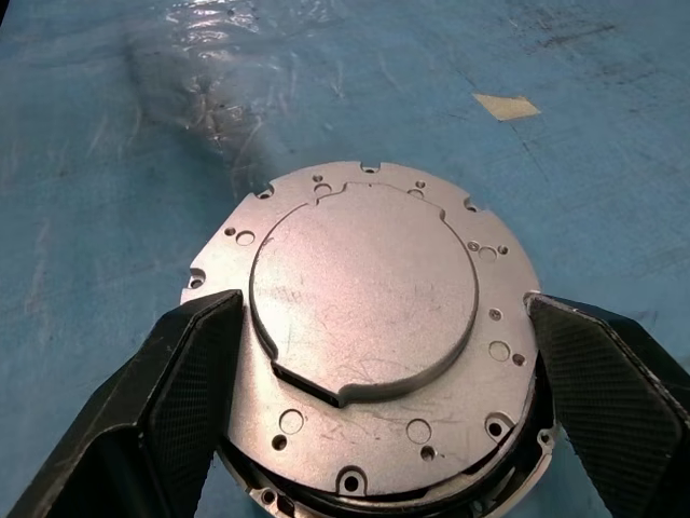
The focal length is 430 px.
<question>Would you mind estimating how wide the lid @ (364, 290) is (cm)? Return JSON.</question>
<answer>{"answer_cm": 6.4}</answer>
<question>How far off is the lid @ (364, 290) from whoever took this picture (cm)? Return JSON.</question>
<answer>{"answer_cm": 9.4}</answer>
